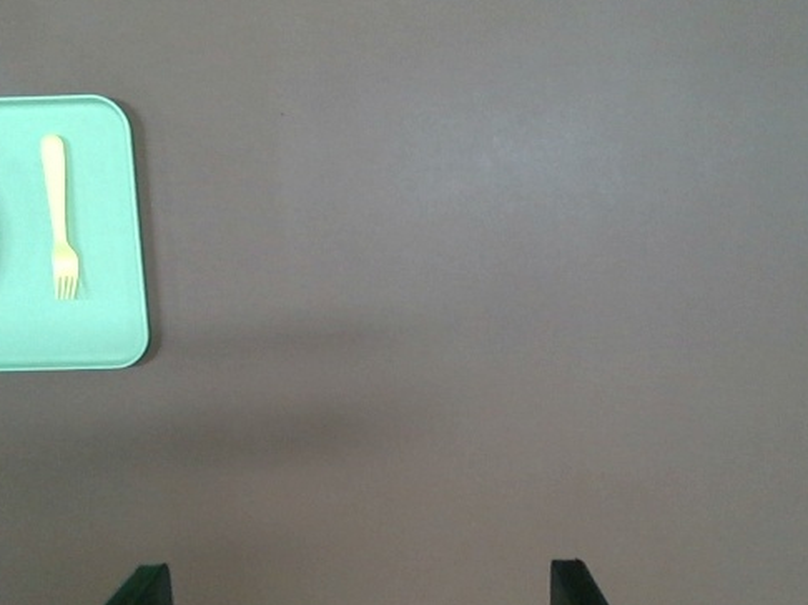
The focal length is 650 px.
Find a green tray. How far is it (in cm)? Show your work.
Pixel: (4, 321)
Opposite edges: (2, 99), (9, 370)
Size in pixels = sqrt((9 - 2)^2 + (370 - 99)^2) = 271 px
Real size ≈ 26.8 cm
Distance = focal length * real size / size in pixels = 650 * 26.8 / 271 = 64.3 cm
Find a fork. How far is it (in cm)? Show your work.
Pixel: (65, 260)
Opposite edges: (52, 134), (68, 300)
Size in pixels = sqrt((68 - 52)^2 + (300 - 134)^2) = 167 px
Real size ≈ 16.1 cm
Distance = focal length * real size / size in pixels = 650 * 16.1 / 167 = 62.7 cm
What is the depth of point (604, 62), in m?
0.604
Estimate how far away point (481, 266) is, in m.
0.639
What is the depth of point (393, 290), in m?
0.644
